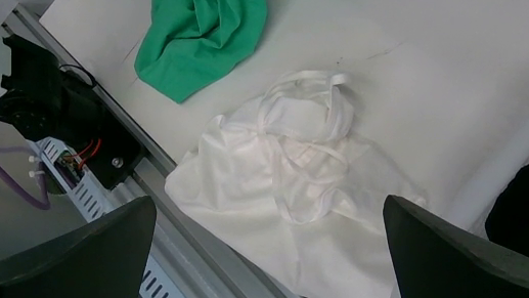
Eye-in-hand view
How far am I from the white garment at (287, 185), measured at the fingertips?
0.26m
